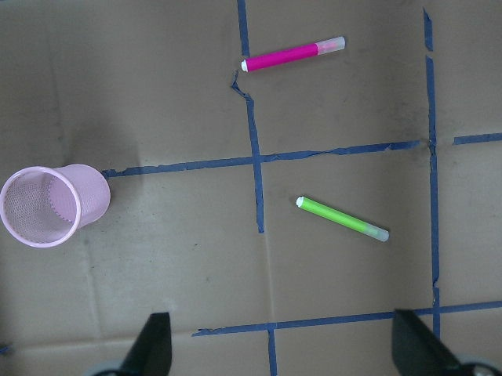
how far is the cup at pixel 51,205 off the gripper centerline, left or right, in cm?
Left by 28.1 cm

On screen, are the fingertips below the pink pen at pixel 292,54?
Yes

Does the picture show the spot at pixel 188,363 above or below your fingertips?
Below

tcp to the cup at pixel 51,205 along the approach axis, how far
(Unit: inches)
12.7 in

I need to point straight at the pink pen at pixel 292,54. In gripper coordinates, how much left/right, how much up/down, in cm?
Right by 3.8 cm, then up by 20.0 cm

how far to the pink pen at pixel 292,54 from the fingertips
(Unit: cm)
38.0 cm

